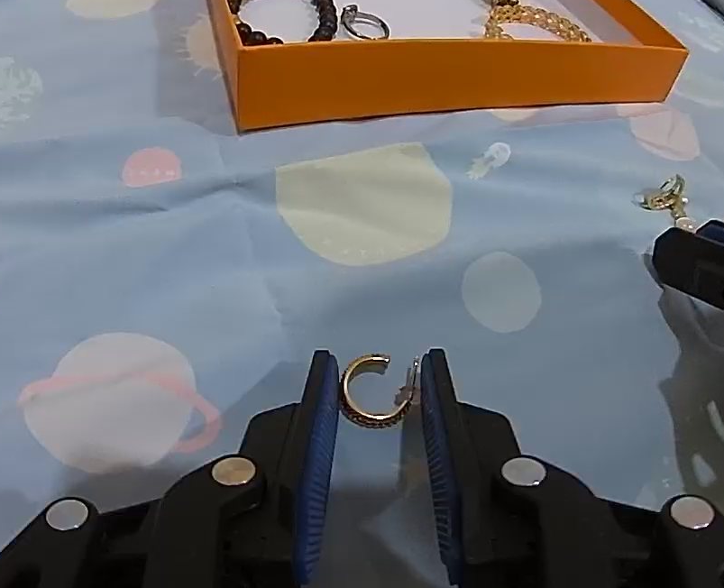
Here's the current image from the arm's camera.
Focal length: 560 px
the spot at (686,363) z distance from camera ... 0.147 m
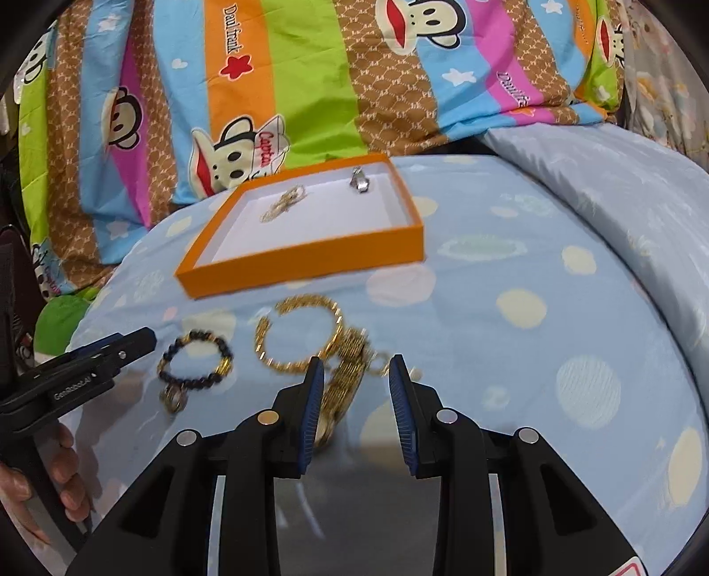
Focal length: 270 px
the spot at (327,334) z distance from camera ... 0.168 m
